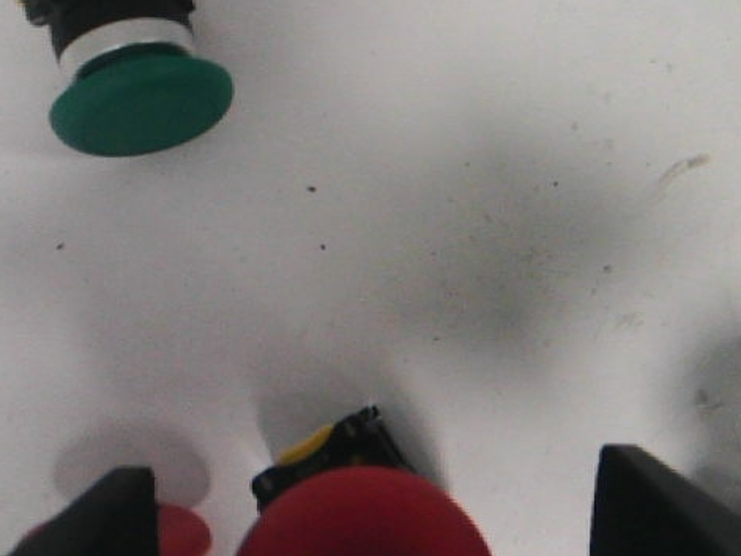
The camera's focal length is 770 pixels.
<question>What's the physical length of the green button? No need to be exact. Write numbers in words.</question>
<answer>four centimetres</answer>
